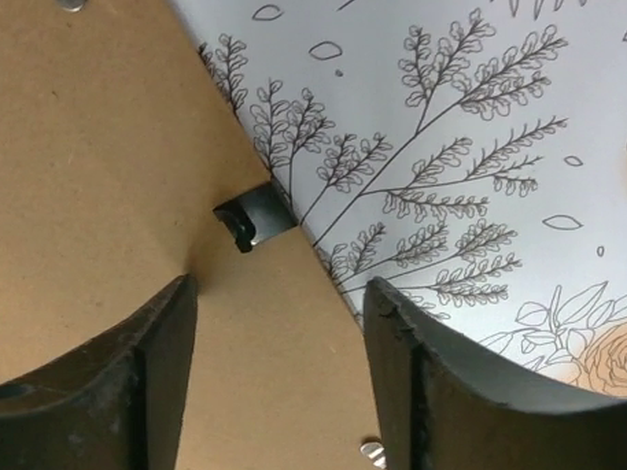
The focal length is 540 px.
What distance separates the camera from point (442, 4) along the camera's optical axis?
0.380 feet

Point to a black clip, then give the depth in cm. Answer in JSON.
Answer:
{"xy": [254, 214], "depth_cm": 14.2}

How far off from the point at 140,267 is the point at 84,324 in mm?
31

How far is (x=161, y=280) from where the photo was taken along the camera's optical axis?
0.15 m

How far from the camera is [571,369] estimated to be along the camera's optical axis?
17.2 cm

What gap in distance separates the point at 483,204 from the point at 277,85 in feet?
0.20

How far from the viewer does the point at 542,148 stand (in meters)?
0.13

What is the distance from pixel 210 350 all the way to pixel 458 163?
9.4cm

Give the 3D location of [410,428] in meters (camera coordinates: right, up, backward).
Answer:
(0.017, -0.033, -0.093)

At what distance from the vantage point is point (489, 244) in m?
0.15

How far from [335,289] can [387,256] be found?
0.02 metres

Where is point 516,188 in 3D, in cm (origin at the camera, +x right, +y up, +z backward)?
(5.1, 1.2, -13.9)

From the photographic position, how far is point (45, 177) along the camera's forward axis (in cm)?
13.8

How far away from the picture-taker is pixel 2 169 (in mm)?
137

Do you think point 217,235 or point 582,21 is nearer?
point 582,21

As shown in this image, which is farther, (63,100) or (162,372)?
(63,100)

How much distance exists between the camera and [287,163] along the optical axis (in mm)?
136

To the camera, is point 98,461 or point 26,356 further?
point 26,356
